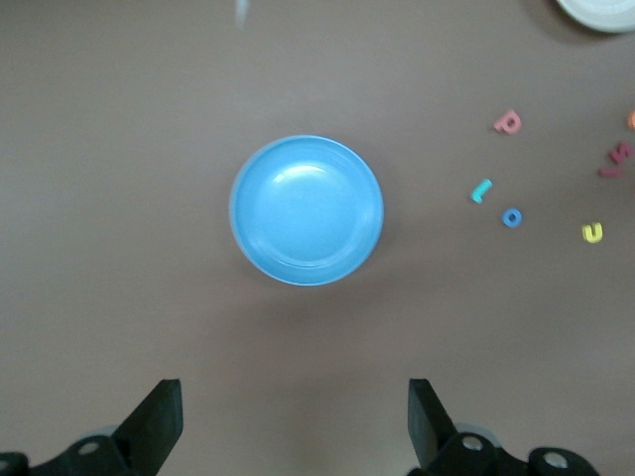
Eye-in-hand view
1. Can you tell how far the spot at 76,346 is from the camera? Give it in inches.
Looks like 21.8 inches.
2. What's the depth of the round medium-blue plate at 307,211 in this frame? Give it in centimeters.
Close to 52.0 centimeters.
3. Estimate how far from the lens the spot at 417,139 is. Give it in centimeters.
The spot at 417,139 sits about 51.1 centimeters away.
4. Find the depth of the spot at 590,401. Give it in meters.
It's about 0.588 meters away.
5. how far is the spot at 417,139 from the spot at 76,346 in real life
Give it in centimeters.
Around 56.5 centimeters, point to point.
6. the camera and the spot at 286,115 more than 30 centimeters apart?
yep
